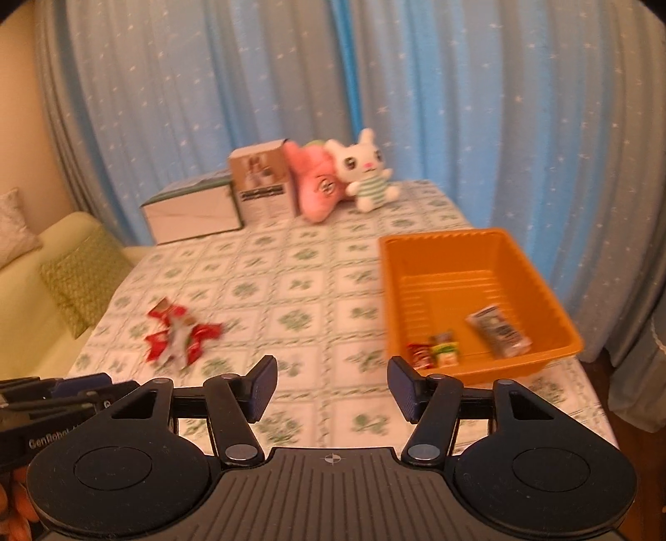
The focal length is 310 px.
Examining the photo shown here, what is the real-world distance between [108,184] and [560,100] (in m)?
1.876

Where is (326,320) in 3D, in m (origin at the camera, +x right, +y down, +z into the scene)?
(-0.007, 0.045, 0.441)

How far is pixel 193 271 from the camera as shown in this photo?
0.615m

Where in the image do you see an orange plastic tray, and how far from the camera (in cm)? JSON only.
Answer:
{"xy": [537, 286], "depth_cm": 33.4}

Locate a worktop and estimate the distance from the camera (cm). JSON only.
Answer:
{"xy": [316, 291], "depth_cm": 49.9}

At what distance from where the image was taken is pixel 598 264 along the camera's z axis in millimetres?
821

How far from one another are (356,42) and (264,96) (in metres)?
0.341

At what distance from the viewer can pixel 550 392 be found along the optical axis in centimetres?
27.6

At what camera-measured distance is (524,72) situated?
1.855 ft

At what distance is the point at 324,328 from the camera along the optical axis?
429 millimetres

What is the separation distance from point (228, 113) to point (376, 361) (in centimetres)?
97.7

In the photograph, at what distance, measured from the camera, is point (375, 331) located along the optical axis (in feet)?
1.340

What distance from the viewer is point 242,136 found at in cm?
97.0

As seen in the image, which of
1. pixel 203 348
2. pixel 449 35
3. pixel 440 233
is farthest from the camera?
pixel 449 35

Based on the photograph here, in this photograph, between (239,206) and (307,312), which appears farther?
(239,206)

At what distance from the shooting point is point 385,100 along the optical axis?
2.385 feet

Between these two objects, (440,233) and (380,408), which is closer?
(380,408)

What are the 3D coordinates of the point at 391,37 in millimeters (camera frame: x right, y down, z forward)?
(156, -654, 608)

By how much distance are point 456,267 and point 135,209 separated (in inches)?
55.89
